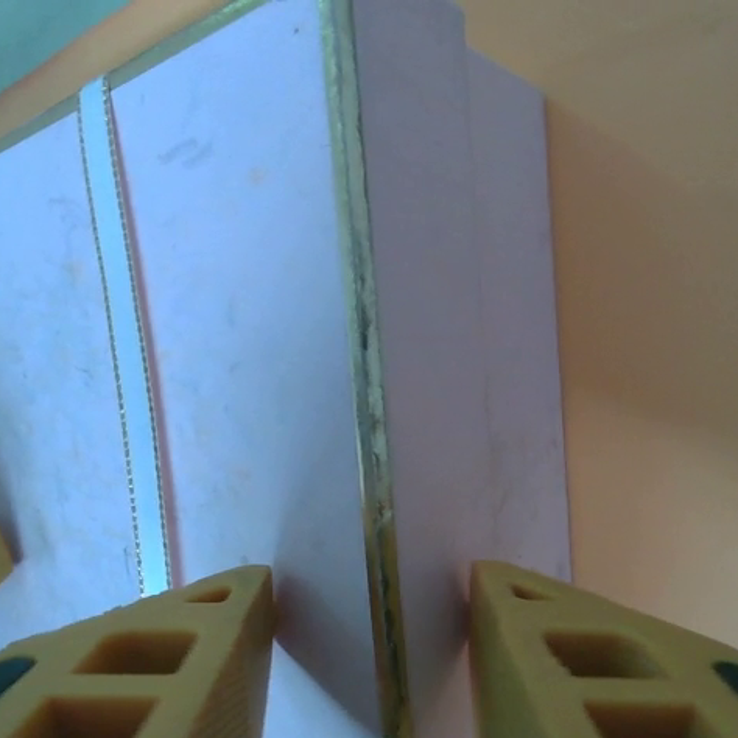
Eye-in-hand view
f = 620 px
required lateral move for the box at pixel column 249, row 312: Left.
approach-axis distance from fingertips to the box at pixel column 249, row 312: 0.016 m.
Aim at the box at pixel column 249, row 312 image vertical direction: Up.
